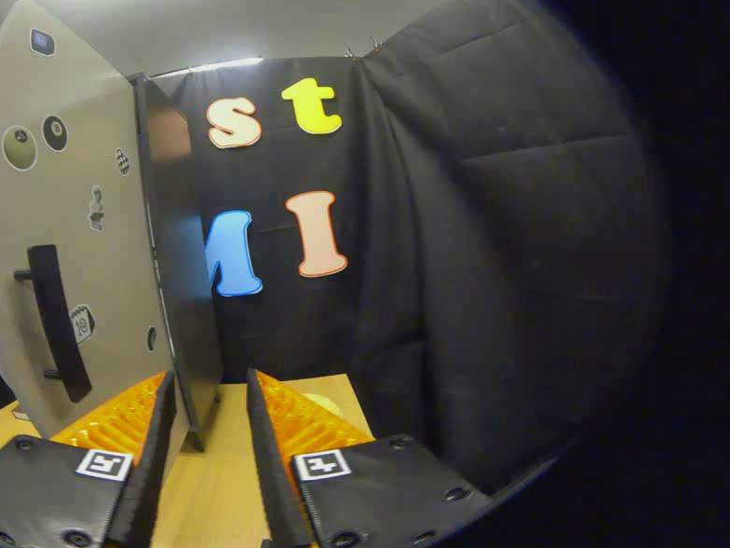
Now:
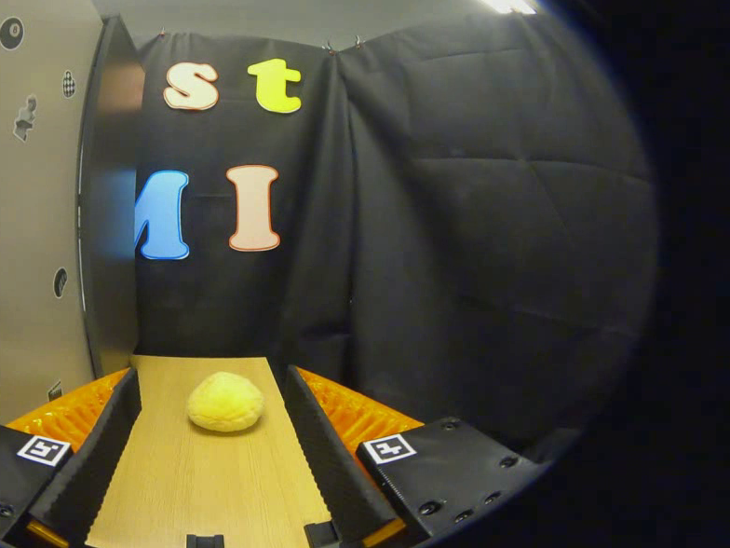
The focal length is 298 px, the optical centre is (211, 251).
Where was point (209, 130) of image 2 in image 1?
[260, 163]
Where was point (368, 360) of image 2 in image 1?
[445, 364]
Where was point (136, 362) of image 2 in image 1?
[222, 390]
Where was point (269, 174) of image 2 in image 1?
[326, 198]
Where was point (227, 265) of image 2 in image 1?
[300, 291]
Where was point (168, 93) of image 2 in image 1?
[214, 134]
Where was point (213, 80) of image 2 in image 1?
[252, 112]
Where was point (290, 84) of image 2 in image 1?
[325, 102]
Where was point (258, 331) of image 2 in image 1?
[337, 349]
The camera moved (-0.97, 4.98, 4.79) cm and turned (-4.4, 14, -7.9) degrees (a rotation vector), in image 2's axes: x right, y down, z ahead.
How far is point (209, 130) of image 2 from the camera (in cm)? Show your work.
Same point in image 1: (260, 163)
Lens distortion: too large to triangulate
Depth ≈ 93.6 cm
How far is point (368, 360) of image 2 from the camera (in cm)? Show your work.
Same point in image 1: (445, 364)
Lens distortion: too large to triangulate
Depth ≈ 85.1 cm
